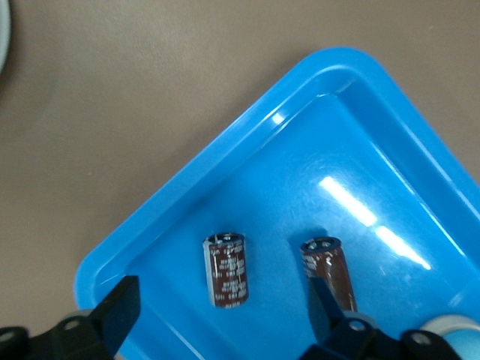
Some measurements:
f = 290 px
- In the picture, is moving to the tray at [332, 155] from the centre a move away from or towards the right edge?
= towards
- To tow the tray at [332, 155] further from the centre of the photo, which side of it should the rope be tied to, right or left?
= right
